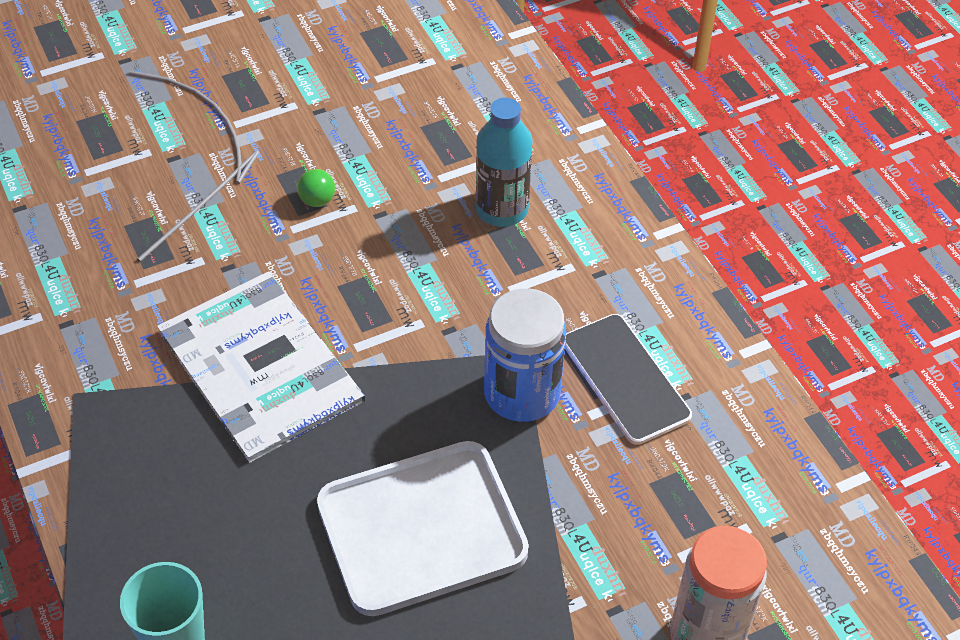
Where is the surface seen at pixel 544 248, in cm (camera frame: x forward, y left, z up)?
(159.8, -6.7, 7.4)

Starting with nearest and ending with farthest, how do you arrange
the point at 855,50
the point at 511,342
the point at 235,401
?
the point at 511,342
the point at 235,401
the point at 855,50

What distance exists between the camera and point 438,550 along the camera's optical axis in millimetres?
1374

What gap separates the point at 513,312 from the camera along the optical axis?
4.561 ft

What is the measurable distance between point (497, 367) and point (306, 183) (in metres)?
0.33

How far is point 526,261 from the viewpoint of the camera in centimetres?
158.7

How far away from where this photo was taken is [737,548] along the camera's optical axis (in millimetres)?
1228

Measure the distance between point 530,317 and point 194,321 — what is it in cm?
35.3

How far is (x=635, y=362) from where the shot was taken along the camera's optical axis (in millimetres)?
1500

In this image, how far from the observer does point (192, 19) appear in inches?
71.17

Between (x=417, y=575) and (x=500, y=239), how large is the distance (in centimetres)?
40.3

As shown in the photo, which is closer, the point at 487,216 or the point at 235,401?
the point at 235,401

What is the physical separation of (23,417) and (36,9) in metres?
0.59

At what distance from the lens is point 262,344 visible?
1503 mm

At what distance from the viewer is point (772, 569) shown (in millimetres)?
1372

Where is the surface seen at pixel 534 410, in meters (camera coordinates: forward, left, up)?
(1.444, -0.051, -0.085)

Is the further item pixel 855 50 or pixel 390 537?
pixel 855 50

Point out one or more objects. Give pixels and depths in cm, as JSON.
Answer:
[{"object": "ball", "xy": [316, 188], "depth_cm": 160.0}, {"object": "bottle", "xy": [503, 166], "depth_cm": 154.4}]
